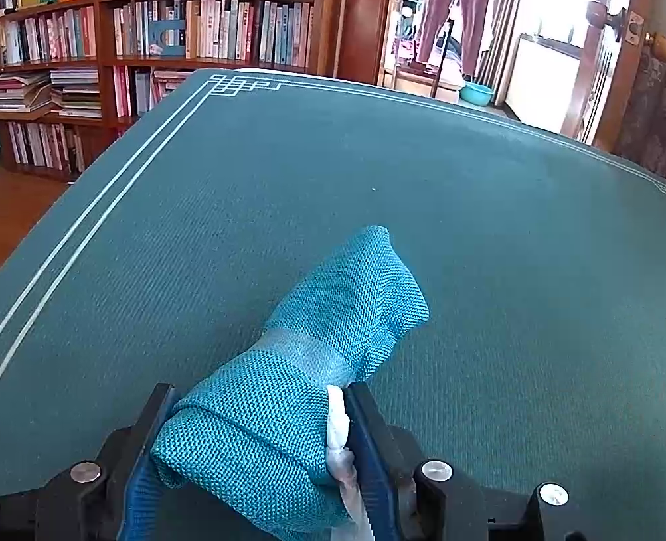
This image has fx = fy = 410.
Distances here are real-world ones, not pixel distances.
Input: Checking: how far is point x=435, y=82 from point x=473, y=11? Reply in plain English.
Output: 784 mm
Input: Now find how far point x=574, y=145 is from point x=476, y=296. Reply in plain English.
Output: Approximately 406 mm.
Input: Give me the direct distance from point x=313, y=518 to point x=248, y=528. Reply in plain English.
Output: Close to 37 mm.
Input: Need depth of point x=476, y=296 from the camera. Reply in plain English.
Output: It's 217 mm away.
